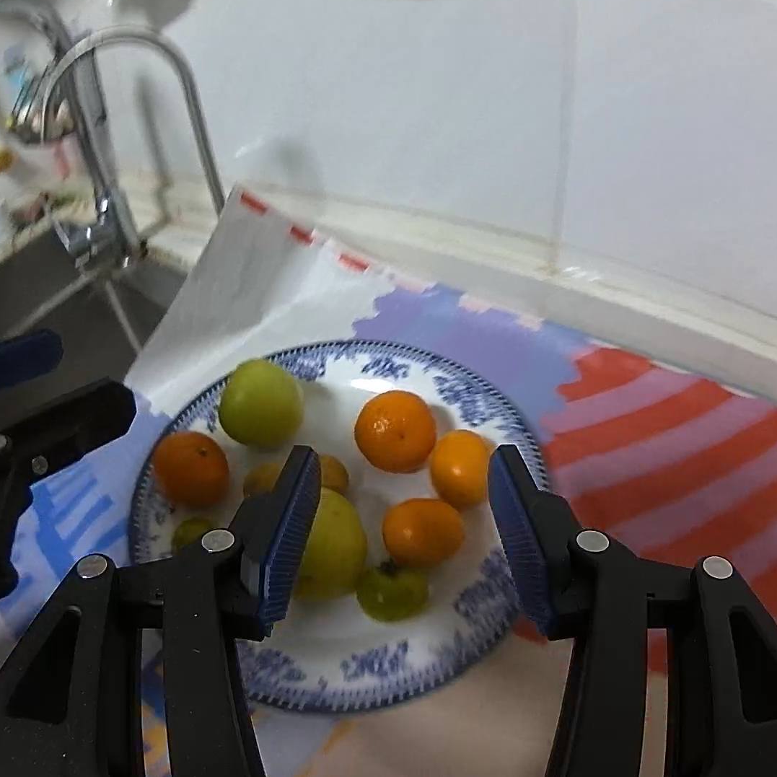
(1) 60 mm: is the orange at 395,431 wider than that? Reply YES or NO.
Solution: NO.
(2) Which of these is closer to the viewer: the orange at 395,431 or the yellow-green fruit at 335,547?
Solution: yellow-green fruit
